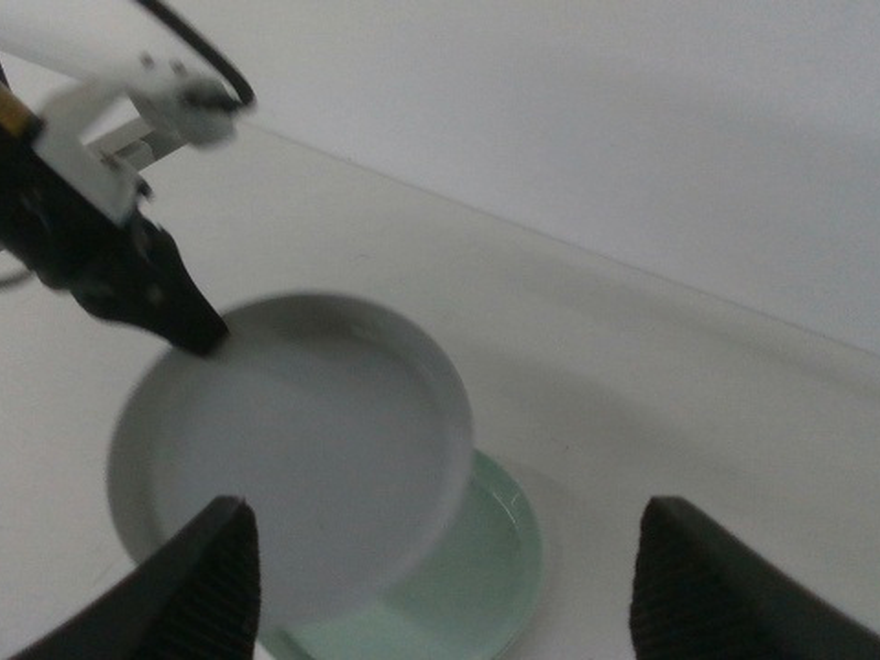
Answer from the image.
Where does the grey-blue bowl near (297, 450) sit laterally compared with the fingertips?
6.5 cm left
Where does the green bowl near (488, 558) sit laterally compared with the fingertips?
4.3 cm right
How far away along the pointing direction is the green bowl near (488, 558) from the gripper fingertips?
33.0 cm
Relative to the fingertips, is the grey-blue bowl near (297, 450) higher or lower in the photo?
higher
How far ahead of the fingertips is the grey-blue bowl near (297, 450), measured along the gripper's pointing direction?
29.2 cm
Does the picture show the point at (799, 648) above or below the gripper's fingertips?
below
